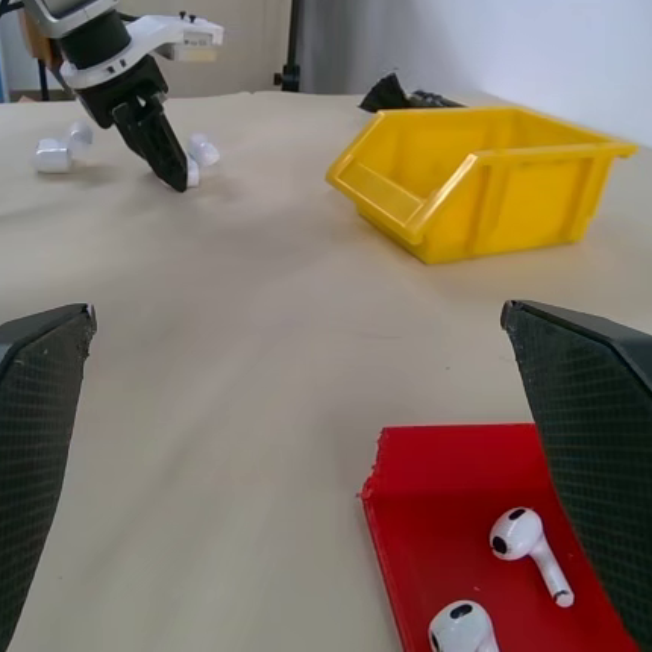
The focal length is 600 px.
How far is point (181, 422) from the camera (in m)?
0.278
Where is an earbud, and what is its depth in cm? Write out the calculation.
Location: (460, 628)
Endpoints: (431, 626), (492, 626)
Span in the image = 492 - 431 = 61 px
Real span: about 1.8 cm
Depth = focal length * real span / span in the image = 600 * 1.8 / 61 = 17.7 cm
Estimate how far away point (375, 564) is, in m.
0.219
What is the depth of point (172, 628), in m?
0.194
